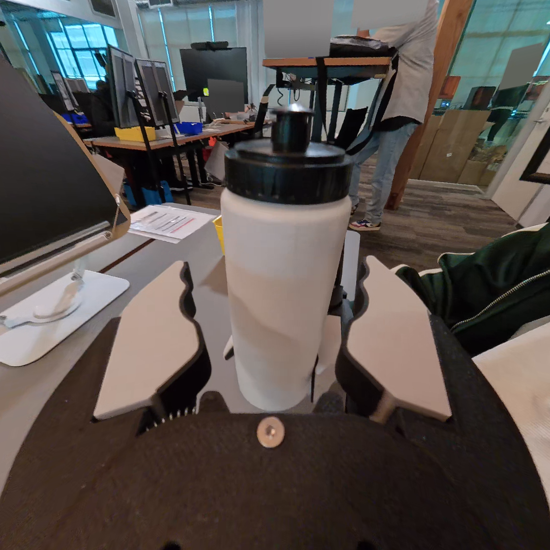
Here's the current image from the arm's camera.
Between pixel (66, 329) and pixel (109, 147), the greater distance from the camera belongs to pixel (109, 147).
Pixel (440, 58) appears at a camera distance of 2.00 m.
The picture puts pixel (427, 218) at a depth of 2.64 m.
Along the camera's viewing axis, pixel (311, 299) is 0.13 m out.
Going straight from pixel (66, 329) to pixel (311, 299) covers 0.50 m.
As for pixel (150, 350) and pixel (110, 177), the farther away is pixel (110, 177).
Between pixel (427, 218) and pixel (440, 58), the distance is 1.43 m.
